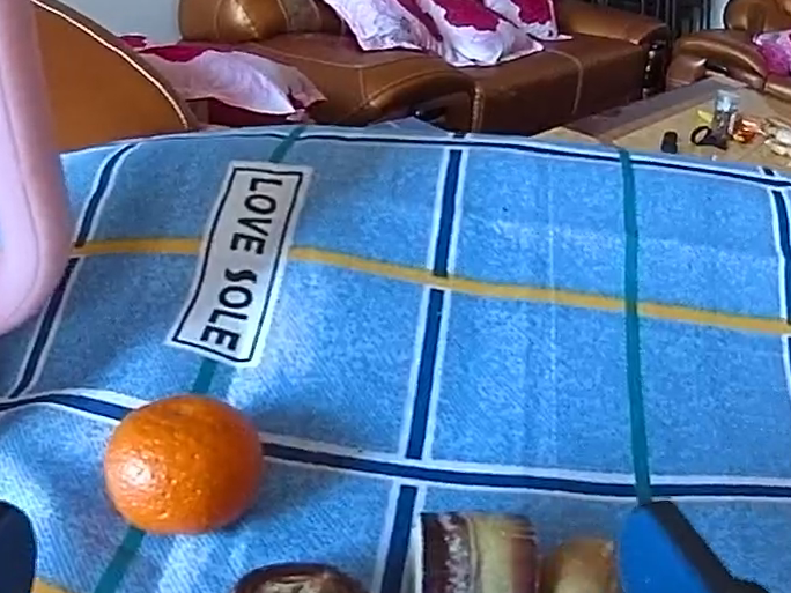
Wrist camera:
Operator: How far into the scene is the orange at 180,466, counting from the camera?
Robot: I'd say 18.8 centimetres.
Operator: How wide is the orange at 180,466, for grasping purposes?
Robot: Looks like 4.6 centimetres.
